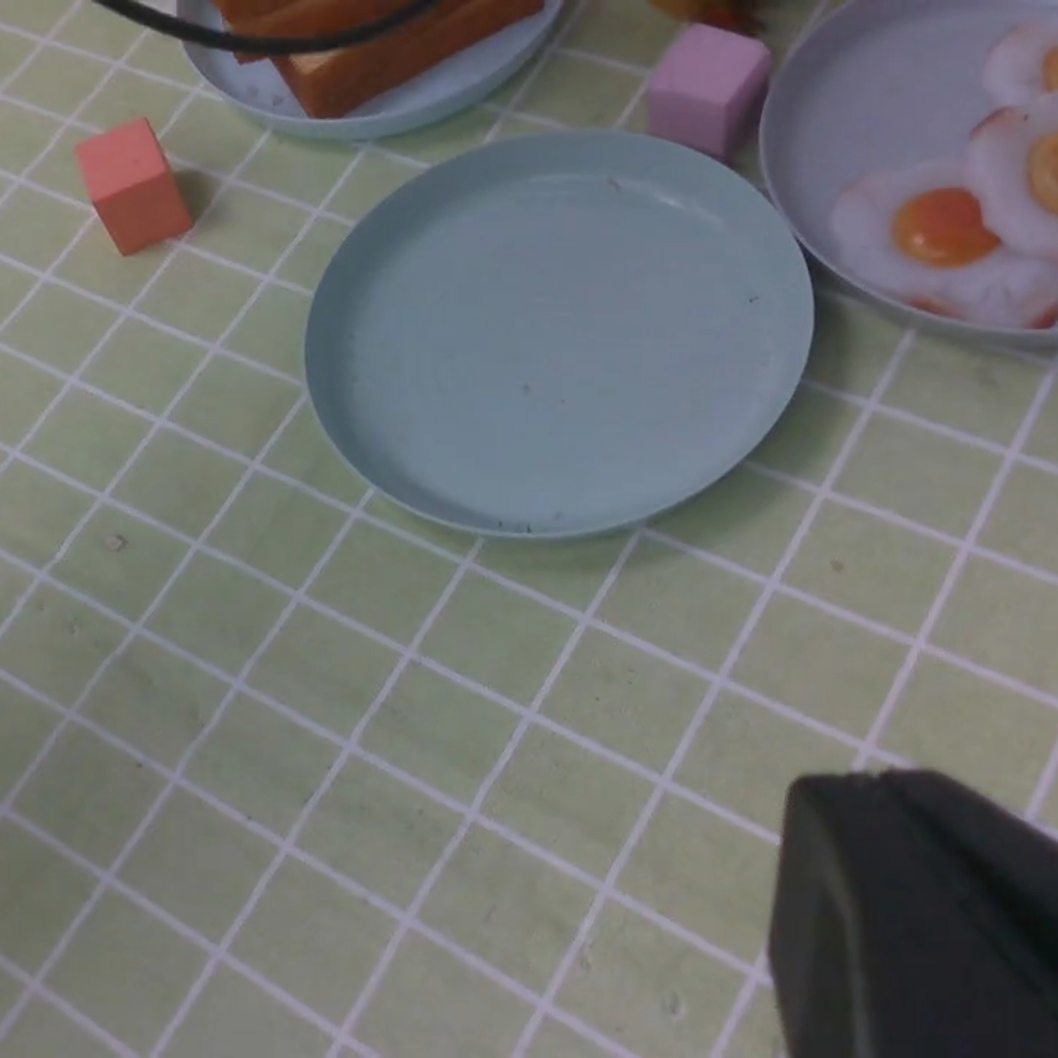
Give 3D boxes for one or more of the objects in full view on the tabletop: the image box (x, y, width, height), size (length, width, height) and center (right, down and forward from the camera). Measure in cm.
1. red block: [76, 119, 116, 137]; [3.9, 3.5, 3.5]; [-16.8, -14.5, 56.1] cm

